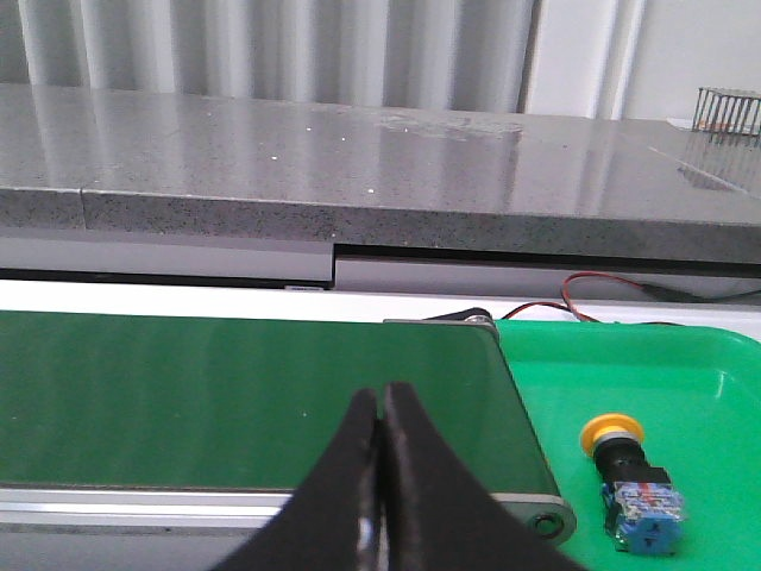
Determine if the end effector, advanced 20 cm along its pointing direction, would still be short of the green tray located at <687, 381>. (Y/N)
Y

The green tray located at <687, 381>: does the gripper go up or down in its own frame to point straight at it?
down

